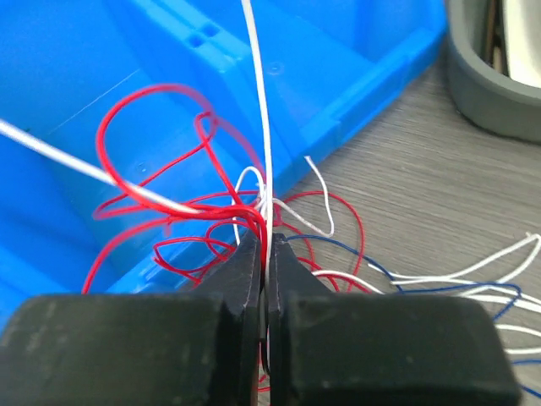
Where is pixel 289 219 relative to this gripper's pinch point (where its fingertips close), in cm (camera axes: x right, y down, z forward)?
(1.6, -0.5, 9.8)

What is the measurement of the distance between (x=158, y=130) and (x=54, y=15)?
0.12 metres

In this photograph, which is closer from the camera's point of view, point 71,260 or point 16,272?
point 16,272

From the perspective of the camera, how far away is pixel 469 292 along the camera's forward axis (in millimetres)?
207

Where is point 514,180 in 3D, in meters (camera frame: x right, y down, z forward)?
(0.173, -0.016, 0.234)

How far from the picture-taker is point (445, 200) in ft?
0.77

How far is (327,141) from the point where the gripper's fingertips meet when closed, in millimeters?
101

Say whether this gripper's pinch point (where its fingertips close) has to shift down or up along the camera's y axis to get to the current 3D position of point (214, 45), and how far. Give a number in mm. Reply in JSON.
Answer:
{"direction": "up", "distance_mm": 103}

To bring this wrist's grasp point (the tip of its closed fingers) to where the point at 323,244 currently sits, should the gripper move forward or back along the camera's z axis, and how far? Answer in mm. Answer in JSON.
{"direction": "forward", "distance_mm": 86}

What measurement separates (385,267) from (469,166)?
0.335 ft

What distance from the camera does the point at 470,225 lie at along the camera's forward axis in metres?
0.23

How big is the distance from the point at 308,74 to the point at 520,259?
218mm

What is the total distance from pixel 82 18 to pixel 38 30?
0.04 metres

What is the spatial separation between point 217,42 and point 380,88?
0.12 m

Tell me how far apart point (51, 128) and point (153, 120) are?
0.10 metres

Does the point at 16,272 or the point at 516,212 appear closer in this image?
the point at 16,272

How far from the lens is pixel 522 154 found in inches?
9.50

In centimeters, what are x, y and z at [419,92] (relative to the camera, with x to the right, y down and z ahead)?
(12.5, -9.3, 27.9)

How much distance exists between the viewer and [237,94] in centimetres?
17.5

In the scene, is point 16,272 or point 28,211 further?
point 28,211

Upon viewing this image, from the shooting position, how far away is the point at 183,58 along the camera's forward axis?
0.663ft

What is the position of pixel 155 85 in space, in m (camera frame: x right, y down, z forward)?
(-0.113, -0.115, 0.321)

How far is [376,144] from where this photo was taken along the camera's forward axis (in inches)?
10.38

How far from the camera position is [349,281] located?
0.726 feet

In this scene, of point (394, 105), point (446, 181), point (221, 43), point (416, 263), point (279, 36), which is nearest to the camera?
point (221, 43)

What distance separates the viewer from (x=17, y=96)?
280 millimetres

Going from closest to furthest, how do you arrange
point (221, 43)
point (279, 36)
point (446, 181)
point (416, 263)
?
1. point (221, 43)
2. point (416, 263)
3. point (446, 181)
4. point (279, 36)
